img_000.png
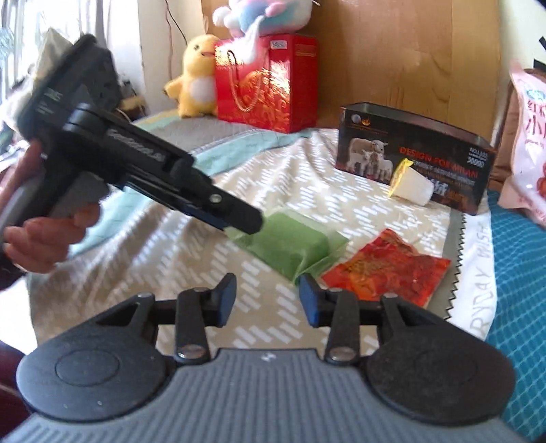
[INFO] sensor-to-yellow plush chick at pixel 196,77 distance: 20.8 inches
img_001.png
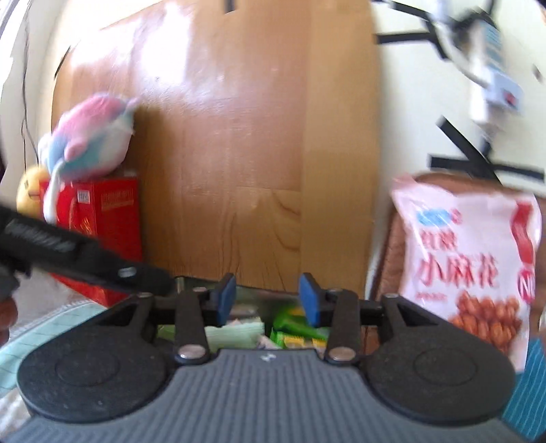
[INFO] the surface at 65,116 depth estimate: 10.7 inches
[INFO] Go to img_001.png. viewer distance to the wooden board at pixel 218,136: 13.1 inches
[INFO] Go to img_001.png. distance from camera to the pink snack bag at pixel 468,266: 7.5 inches
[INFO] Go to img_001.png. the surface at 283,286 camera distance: 14.5 inches
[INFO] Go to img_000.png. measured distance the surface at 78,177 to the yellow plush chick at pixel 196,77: 20.0 inches
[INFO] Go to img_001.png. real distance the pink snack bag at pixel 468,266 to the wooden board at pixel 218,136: 13.4 inches
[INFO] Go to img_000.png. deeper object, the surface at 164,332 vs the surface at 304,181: The surface at 304,181
